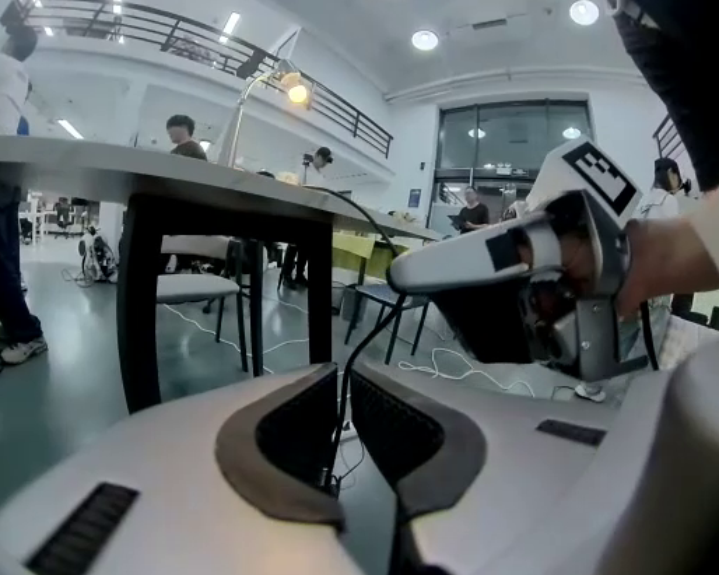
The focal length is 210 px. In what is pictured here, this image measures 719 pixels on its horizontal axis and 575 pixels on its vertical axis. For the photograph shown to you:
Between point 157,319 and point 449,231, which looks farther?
point 449,231

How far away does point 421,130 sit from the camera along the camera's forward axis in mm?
4262

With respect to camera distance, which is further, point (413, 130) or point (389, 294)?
point (413, 130)

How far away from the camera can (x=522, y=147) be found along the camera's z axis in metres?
3.214

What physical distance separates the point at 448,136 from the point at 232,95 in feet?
15.157

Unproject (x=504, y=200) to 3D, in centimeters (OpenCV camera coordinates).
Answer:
(297.7, -168.4, 365.6)

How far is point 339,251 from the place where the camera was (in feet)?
7.830

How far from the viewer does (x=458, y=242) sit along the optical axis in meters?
0.112

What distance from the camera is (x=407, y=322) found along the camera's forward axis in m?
2.031

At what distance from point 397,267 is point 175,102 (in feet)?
12.819

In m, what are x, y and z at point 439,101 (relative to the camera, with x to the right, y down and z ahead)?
(2.018, -4.376, 3.806)

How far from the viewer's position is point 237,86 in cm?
182.2

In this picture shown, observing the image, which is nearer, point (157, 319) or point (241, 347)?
point (241, 347)

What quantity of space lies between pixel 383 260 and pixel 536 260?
1.988 metres

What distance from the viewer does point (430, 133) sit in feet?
13.630

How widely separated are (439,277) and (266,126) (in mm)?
3813

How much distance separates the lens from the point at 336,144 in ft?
11.287

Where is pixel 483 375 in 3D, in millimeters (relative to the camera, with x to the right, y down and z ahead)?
(806, 588, 1262)

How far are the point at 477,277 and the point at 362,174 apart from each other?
17.801 feet

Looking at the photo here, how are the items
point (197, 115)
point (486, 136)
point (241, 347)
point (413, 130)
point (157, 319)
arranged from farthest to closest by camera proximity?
point (413, 130), point (486, 136), point (197, 115), point (157, 319), point (241, 347)

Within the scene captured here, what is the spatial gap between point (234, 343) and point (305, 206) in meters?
1.257

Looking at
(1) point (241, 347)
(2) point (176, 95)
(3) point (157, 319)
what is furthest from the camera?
(2) point (176, 95)

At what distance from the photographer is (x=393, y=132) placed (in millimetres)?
4716
